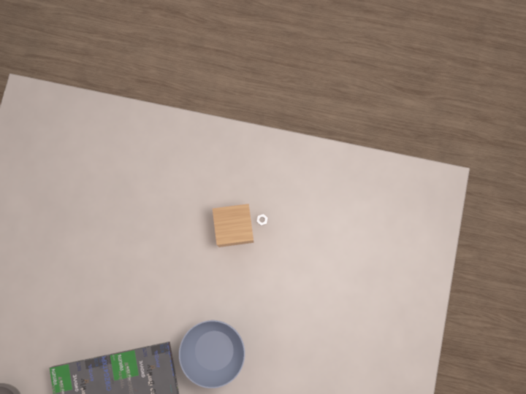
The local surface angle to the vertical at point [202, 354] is 90 deg.
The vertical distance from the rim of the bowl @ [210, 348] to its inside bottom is 45 mm.
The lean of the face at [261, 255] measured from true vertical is 90 deg.
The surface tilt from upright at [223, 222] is 90 deg.
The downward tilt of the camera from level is 81 deg.
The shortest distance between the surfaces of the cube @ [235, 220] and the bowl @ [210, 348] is 114 mm.
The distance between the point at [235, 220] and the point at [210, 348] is 209 mm.
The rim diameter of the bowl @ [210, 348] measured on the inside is 97 mm.
